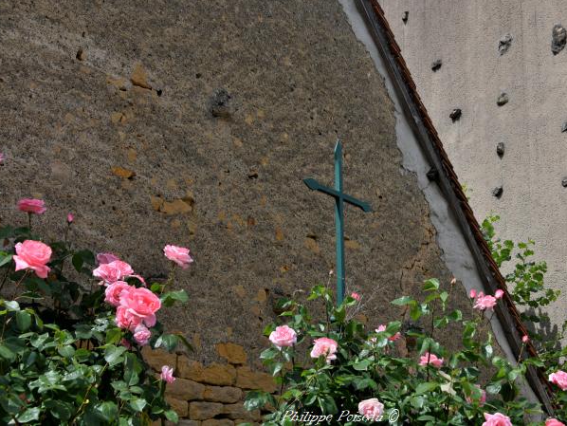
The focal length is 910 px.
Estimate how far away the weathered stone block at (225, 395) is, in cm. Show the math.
Opposite edges: (203, 393), (242, 395)
Physical span ≈ 16.4 cm
Apparent span = √((242 − 203)² + (395 − 393)²) = 39 px
Distance from the camera = focal length × physical span / apparent span = 910 × 16.4 / 39 = 382.7 cm
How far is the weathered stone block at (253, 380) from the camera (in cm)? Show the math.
Opposite edges: (235, 379), (276, 384)
Physical span ≈ 17.8 cm
Apparent span = √((276 − 235)² + (384 − 379)²) = 41 px
Distance from the camera = focal length × physical span / apparent span = 910 × 17.8 / 41 = 395.1 cm
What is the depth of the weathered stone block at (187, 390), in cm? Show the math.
Opposite edges: (167, 386), (203, 394)
Physical span ≈ 15.1 cm
Apparent span = √((203 − 167)² + (394 − 386)²) = 37 px
Distance from the camera = focal length × physical span / apparent span = 910 × 15.1 / 37 = 371.4 cm
